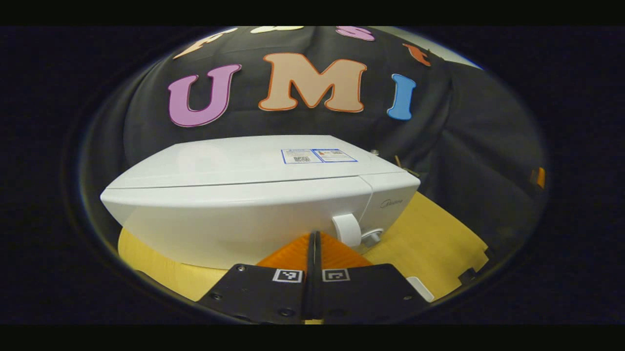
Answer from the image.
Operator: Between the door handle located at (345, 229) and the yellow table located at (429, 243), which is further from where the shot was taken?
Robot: The yellow table, by depth.
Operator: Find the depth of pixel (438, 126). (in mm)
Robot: About 494 millimetres.
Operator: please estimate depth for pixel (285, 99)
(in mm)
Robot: Roughly 420 millimetres.
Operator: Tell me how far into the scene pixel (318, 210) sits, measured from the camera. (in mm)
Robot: That's 133 millimetres.
